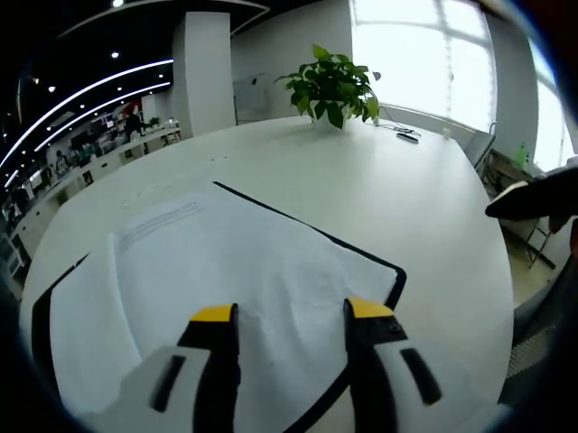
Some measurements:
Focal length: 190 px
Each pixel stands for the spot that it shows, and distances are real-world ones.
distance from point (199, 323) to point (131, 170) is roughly 0.720m
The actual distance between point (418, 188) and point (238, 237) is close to 0.307m.
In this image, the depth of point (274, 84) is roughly 2.431m.
